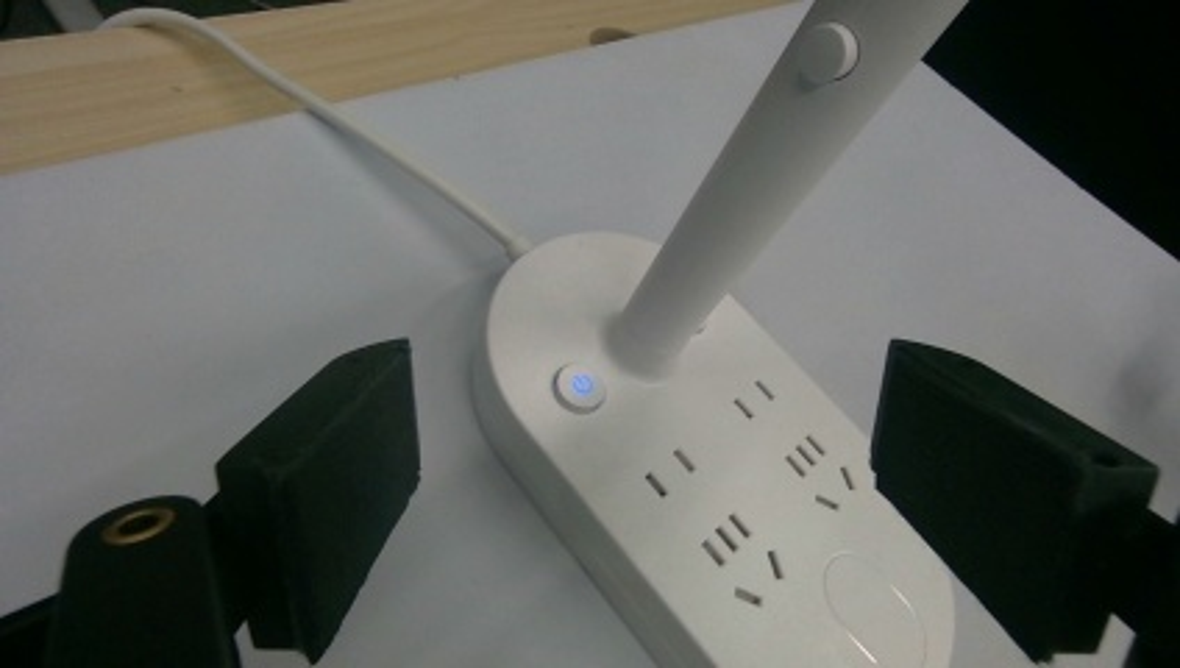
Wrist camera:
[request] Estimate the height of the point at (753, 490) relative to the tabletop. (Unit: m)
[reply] 0.030m.
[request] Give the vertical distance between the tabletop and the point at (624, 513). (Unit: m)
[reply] 0.030m.
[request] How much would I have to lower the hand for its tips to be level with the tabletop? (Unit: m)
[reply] 0.095m.
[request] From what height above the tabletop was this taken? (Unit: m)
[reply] 0.186m.
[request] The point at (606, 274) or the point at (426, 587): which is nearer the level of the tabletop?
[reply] The point at (426, 587).
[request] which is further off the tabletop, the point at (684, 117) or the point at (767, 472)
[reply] The point at (767, 472).
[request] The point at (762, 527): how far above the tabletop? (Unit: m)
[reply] 0.031m.
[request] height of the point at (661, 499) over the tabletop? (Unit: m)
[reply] 0.030m.
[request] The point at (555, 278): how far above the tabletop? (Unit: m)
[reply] 0.030m.
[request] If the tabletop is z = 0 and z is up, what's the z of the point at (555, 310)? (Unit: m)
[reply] 0.030m.
